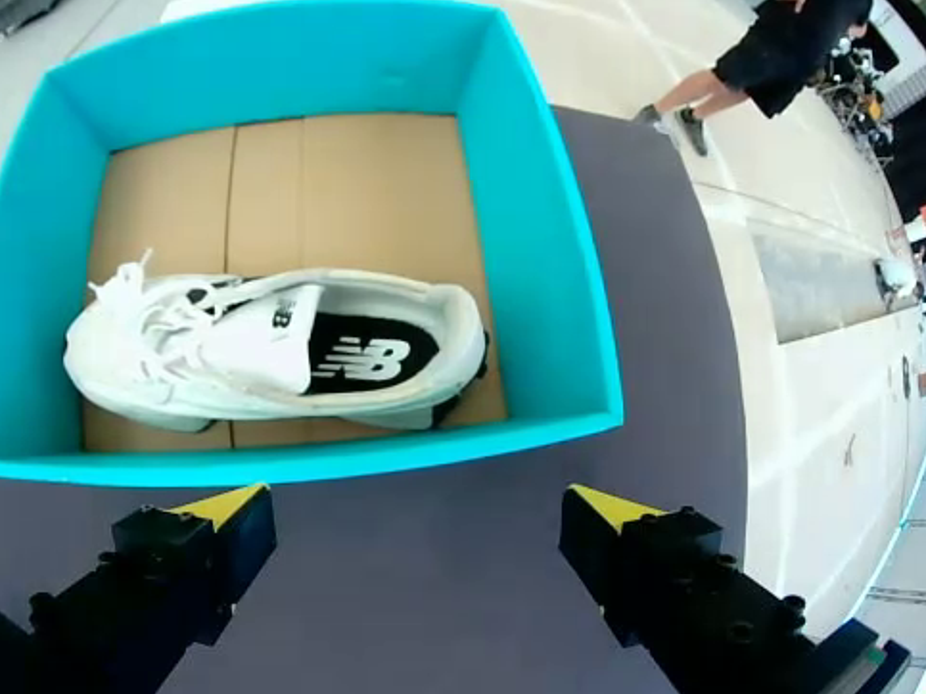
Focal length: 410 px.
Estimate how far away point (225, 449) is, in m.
0.262
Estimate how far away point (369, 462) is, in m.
0.154
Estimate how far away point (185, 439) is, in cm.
26.0
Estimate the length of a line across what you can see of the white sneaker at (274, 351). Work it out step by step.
Actual size ≈ 7.2 cm
Edge pixels: (272, 419), (278, 275)
Size in pixels = √((278 - 272)² + (419 - 275)²) = 144 px
